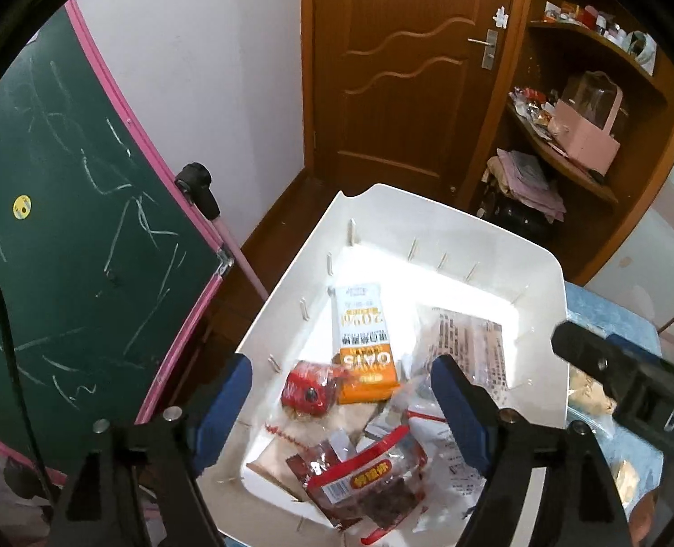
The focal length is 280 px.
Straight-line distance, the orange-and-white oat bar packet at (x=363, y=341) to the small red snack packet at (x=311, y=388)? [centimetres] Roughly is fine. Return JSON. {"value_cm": 6}
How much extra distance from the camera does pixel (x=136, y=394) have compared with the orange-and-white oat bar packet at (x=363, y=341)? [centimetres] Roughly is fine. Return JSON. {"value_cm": 8}
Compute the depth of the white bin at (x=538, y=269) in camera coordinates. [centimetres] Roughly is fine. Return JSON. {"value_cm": 24}
